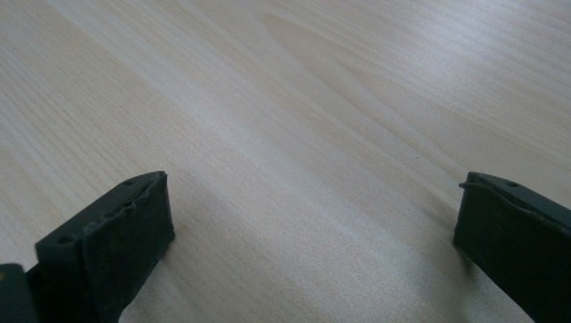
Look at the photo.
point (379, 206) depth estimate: 10.7 cm
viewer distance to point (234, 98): 12.9 cm
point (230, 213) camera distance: 10.7 cm
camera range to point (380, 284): 9.6 cm
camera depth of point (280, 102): 12.8 cm
